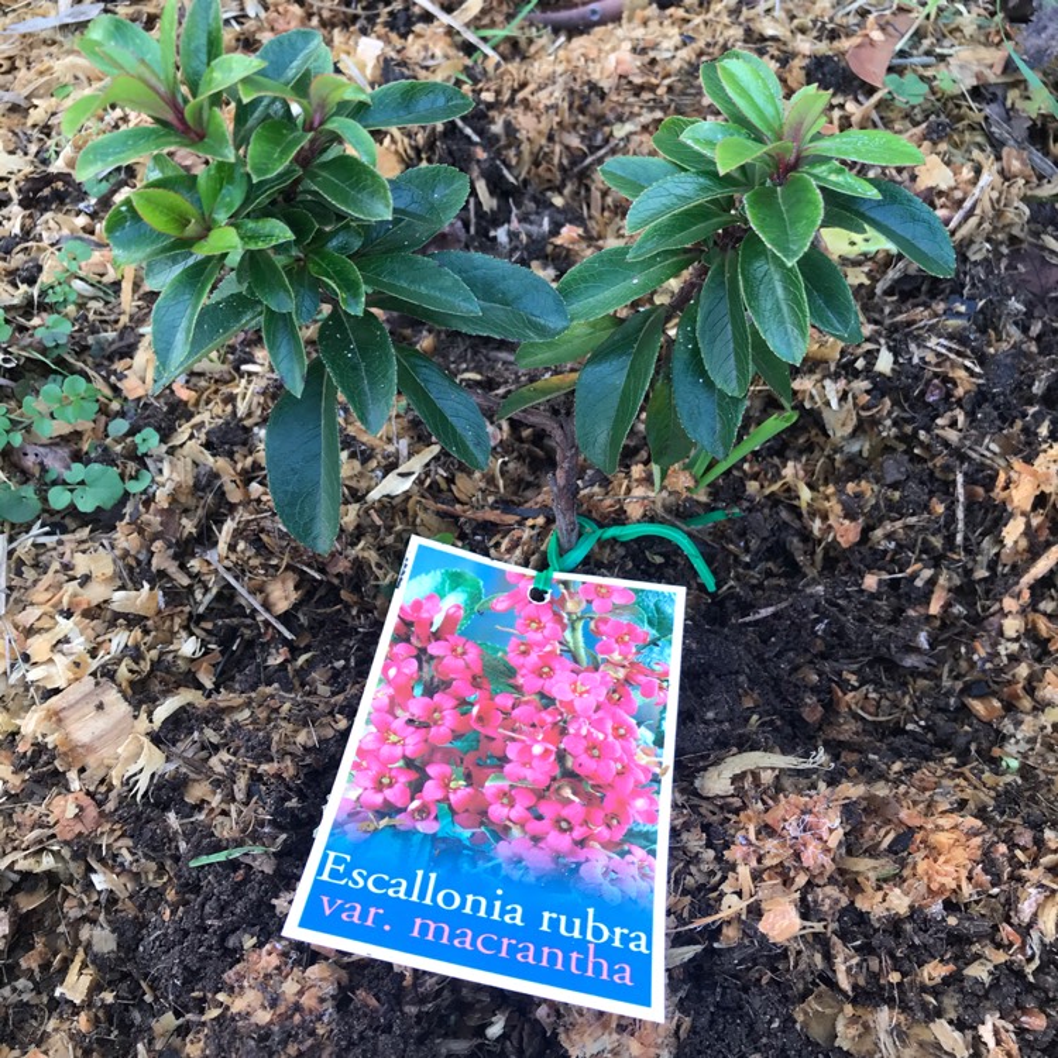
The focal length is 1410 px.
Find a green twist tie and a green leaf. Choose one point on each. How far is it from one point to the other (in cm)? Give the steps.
Green twist tie: pixel (625, 535), depth ≈ 42.8 cm
Green leaf: pixel (306, 460), depth ≈ 35.3 cm
Difference in the image plane ≈ 8.7 cm
Depth difference = 42.8 − 35.3 = 7.5 cm
Distance = √(difference in the image plane² + depth difference²) = √(8.7² + 7.5²) = 11.5 cm
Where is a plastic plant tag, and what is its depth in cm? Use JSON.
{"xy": [508, 787], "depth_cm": 39.1}
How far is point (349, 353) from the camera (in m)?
0.338
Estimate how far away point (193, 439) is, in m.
0.457
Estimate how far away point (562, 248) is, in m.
0.478
